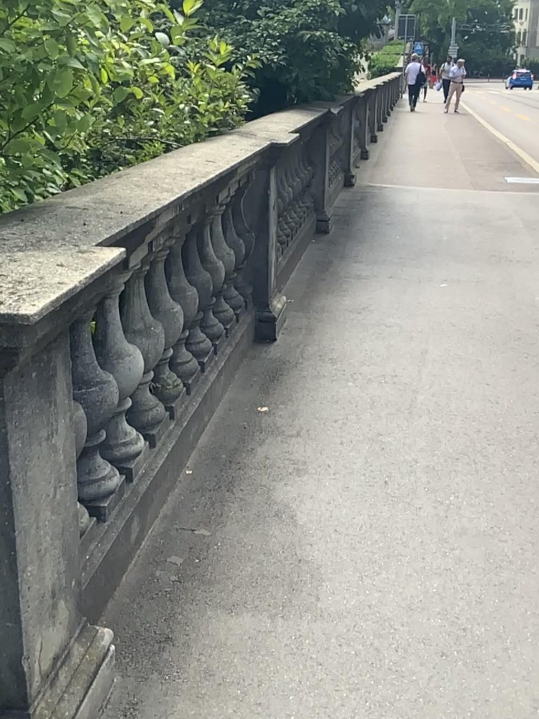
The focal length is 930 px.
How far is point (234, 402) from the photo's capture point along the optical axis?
391 cm

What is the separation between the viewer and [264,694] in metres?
2.22

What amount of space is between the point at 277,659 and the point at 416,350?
2463mm

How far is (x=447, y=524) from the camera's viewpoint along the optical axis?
119 inches

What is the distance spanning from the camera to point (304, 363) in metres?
4.35

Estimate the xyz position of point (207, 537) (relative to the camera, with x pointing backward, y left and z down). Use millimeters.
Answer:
(-2878, 187, 540)

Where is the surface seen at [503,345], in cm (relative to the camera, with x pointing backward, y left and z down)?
(-465, -116, -7)

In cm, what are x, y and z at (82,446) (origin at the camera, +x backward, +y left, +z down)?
(-223, 45, 21)

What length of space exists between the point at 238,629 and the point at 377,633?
14.2 inches

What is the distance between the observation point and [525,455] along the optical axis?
3.55 metres

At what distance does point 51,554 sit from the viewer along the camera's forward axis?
1921 millimetres

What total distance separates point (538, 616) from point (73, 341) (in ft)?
4.82

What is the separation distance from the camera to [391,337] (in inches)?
187

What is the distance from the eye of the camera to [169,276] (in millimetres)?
3258

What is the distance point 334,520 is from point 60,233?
1.46 m

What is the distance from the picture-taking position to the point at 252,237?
4613 mm
